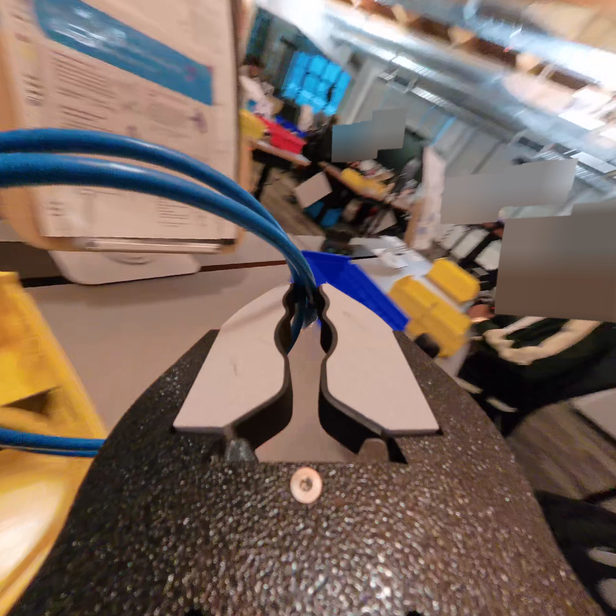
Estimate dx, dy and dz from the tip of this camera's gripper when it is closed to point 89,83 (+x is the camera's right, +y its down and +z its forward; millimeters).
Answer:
(-272, -270, 180)

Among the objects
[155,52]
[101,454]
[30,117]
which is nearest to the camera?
[101,454]

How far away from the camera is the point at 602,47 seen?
2.263 m

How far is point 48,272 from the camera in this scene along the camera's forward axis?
0.410 metres

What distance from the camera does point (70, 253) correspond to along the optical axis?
1.482 feet

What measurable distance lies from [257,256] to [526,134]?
21.892 ft

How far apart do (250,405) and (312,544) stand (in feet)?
0.108

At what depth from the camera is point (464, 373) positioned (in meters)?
1.150

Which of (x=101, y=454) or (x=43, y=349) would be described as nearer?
(x=101, y=454)

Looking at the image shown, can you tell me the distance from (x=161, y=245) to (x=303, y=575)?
46.8cm

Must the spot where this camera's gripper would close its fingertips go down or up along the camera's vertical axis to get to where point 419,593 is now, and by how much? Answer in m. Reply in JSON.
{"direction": "down", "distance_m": 0.052}

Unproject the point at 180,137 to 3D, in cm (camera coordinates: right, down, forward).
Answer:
(-20.4, -27.2, 41.3)

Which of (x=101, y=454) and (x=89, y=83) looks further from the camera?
(x=89, y=83)

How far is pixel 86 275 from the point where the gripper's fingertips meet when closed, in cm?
47.5

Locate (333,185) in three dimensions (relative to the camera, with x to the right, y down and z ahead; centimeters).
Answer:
(35.5, -168.2, 355.1)

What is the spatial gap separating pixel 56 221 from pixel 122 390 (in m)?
0.232

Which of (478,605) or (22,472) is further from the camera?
(22,472)

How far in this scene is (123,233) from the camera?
0.384 metres

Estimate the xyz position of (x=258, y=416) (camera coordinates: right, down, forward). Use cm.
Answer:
(-1.3, 2.8, 6.6)

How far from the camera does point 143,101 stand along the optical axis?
36.7 cm

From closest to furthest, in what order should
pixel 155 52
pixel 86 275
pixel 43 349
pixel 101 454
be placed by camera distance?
pixel 101 454, pixel 43 349, pixel 155 52, pixel 86 275

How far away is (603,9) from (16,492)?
4372 mm

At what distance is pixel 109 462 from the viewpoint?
0.183ft

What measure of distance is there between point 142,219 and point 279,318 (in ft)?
1.353

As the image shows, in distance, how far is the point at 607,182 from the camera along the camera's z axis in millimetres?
4397

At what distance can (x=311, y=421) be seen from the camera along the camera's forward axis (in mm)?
437

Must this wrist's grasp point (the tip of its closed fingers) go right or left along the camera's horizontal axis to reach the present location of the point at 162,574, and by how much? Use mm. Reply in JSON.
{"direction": "left", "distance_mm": 22}
